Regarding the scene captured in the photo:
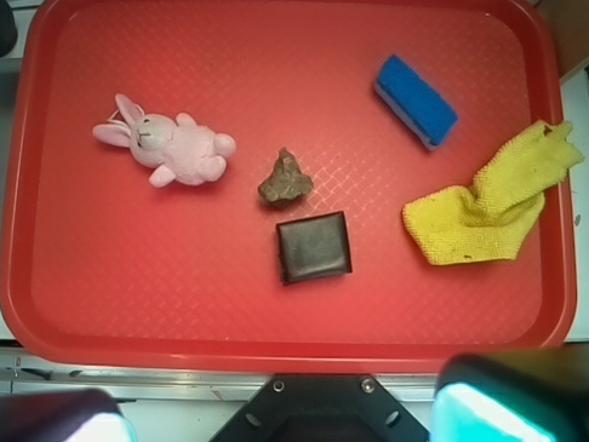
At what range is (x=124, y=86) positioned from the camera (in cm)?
30.5

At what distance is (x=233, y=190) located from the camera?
0.291 m

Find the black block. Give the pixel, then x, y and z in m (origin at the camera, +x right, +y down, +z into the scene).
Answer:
(315, 247), at (0.014, 0.017, 0.264)

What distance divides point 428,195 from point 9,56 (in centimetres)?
35.6

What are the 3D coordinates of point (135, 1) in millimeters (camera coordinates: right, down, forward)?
(-126, -175, 317)

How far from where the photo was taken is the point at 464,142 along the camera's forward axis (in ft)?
0.979

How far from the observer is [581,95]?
31.4 centimetres

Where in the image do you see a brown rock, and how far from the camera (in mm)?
[285, 178], 277 mm

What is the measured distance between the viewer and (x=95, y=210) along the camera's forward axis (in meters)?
0.290

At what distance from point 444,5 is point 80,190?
0.312 metres

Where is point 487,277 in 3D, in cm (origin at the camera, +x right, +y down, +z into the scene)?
(13.9, 4.0, 28.4)

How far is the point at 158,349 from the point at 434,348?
0.191 metres

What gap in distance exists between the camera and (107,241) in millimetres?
286

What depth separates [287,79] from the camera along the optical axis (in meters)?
0.305

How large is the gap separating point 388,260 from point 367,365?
0.074m

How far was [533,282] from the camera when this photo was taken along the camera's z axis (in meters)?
0.284
